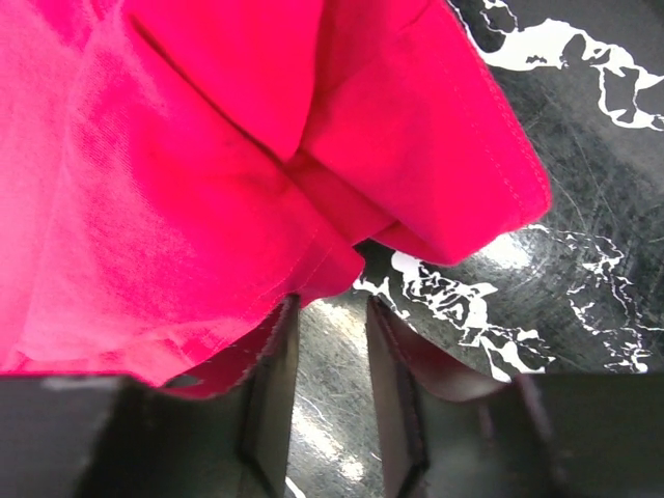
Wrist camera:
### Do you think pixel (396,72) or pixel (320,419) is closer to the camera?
Pixel (396,72).

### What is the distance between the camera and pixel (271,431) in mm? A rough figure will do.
83 millimetres.

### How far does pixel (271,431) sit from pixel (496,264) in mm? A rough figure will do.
110 millimetres.

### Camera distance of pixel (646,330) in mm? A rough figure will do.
153 millimetres.

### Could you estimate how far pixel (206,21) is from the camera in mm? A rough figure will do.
100 millimetres.

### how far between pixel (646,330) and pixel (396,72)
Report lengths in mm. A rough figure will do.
137 millimetres.

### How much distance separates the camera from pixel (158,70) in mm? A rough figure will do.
104 millimetres.

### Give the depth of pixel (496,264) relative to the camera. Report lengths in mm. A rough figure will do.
156 millimetres.

